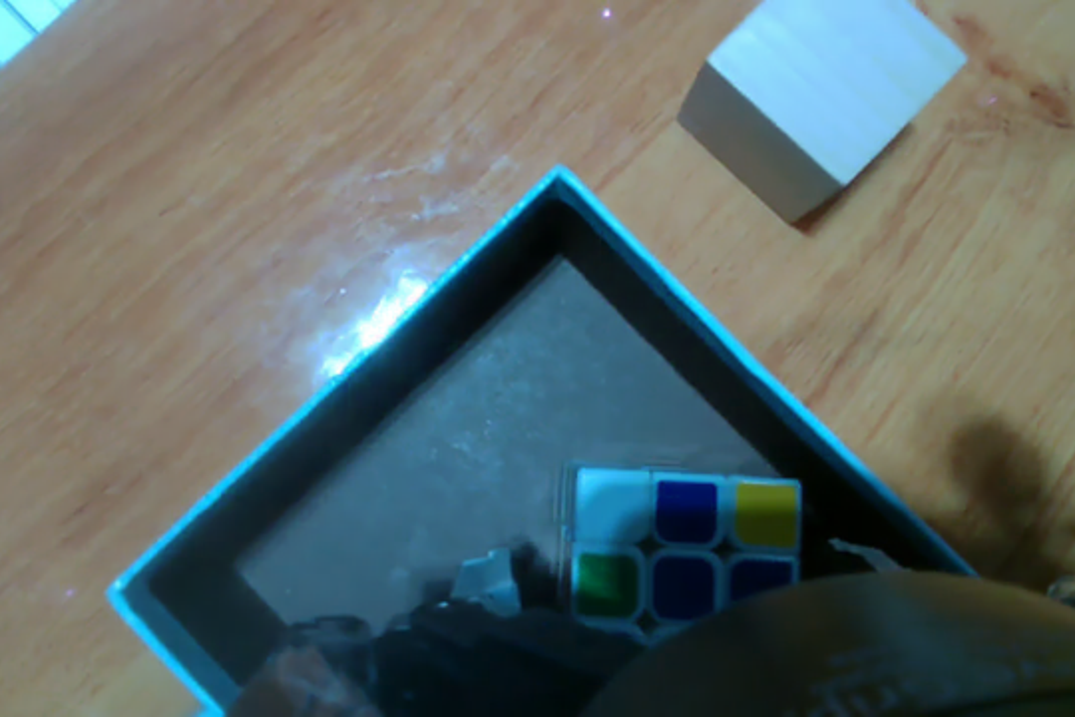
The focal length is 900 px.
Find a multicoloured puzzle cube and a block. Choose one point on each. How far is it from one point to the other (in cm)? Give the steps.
Multicoloured puzzle cube: pixel (681, 538), depth ≈ 22.0 cm
Block: pixel (612, 490), depth ≈ 22.1 cm
Offset in the image plane ≈ 2.0 cm
Depth offset = 22.1 - 22.0 = 0.1 cm
Straight-line distance = sqrt(offset in the image plane^2 + depth offset^2) = sqrt(2.0^2 + 0.1^2) = 2.0 cm
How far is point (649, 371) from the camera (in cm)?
28.0
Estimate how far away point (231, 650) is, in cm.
23.4
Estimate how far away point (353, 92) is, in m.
0.289
